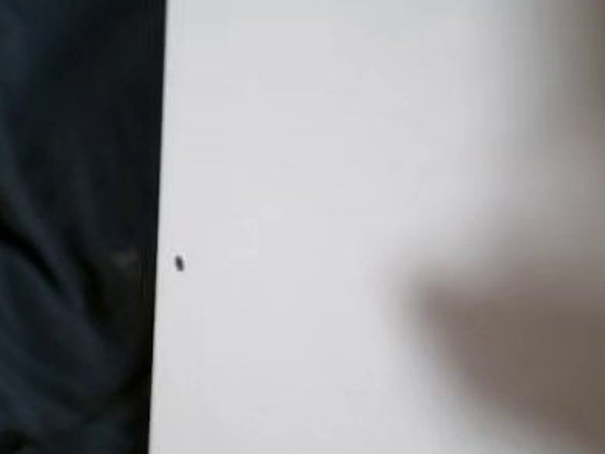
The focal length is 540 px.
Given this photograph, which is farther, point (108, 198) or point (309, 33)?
point (108, 198)

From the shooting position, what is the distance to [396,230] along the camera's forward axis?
16.2cm

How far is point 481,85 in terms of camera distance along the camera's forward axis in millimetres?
137

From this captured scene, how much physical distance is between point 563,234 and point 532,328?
0.082 feet

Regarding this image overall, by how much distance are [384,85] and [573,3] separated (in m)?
0.05

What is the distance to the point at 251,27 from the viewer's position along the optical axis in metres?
0.19

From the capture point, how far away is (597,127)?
0.12 metres

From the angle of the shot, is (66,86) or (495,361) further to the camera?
(66,86)

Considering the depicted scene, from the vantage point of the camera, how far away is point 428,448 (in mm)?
170

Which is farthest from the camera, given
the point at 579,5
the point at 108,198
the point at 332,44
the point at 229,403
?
the point at 108,198

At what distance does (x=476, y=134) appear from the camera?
0.459 feet

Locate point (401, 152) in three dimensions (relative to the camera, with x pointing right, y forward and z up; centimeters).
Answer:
(2.7, 15.6, 2.1)

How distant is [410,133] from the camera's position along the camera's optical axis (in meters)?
0.15

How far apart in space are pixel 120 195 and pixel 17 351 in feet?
0.59

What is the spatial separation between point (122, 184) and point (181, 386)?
14.7 centimetres

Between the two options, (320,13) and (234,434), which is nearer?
(320,13)

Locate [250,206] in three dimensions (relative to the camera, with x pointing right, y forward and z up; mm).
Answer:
(-20, 207, 8)

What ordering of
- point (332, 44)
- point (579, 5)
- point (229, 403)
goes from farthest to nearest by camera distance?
1. point (229, 403)
2. point (332, 44)
3. point (579, 5)

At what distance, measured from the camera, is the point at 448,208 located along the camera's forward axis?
0.15m

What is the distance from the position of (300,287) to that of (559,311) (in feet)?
0.28

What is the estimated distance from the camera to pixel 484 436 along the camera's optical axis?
15.6 centimetres

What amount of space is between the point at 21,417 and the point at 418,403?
1.545ft

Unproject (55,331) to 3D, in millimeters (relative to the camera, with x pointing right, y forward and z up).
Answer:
(-194, 407, -83)
